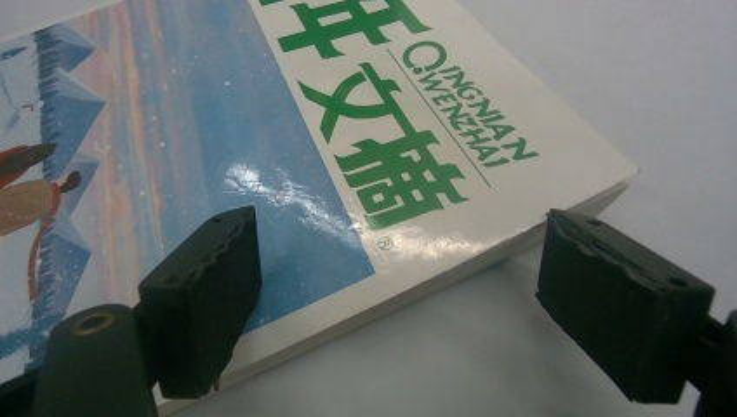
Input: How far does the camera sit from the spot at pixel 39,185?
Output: 13.0 centimetres
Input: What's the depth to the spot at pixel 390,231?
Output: 9.5 centimetres
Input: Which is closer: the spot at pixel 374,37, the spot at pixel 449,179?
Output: the spot at pixel 449,179
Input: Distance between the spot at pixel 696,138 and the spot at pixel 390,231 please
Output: 11.4 centimetres
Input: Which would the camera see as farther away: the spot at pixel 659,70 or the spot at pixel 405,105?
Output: the spot at pixel 659,70
